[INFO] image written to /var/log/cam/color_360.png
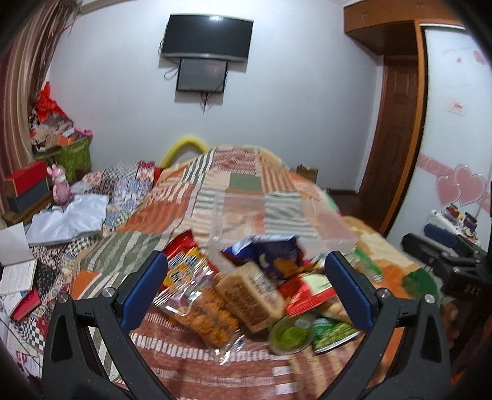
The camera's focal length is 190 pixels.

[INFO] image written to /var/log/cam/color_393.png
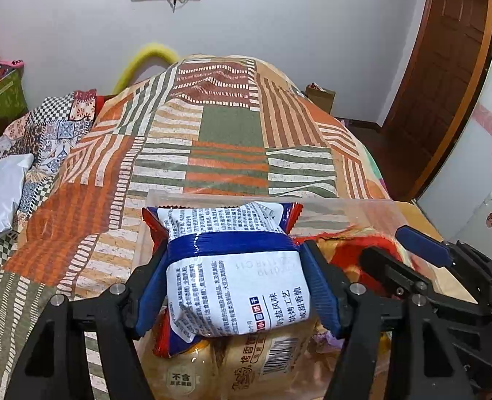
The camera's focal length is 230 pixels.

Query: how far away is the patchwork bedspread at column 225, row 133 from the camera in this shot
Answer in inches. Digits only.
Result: 14.5
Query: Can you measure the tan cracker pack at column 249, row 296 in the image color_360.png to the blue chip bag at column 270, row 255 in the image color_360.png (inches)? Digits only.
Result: 2.2
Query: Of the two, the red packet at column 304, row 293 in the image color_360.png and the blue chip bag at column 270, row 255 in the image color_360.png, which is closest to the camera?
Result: red packet
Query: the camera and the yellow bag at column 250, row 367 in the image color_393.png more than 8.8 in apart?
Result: No
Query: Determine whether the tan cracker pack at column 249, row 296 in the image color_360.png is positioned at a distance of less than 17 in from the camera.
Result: Yes
